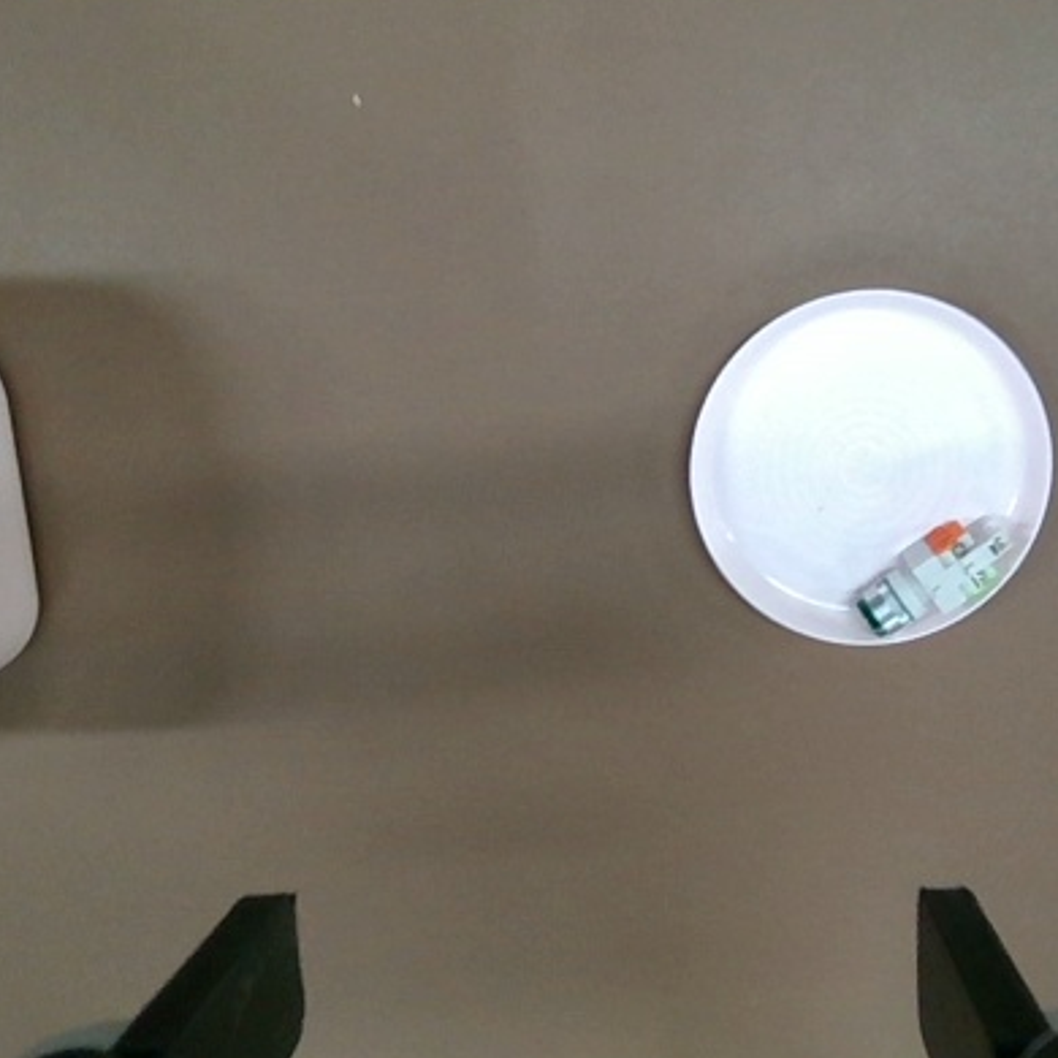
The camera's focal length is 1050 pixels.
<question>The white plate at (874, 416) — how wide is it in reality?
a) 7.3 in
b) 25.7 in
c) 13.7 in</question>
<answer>a</answer>
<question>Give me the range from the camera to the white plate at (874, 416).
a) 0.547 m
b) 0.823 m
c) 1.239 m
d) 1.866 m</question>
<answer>a</answer>
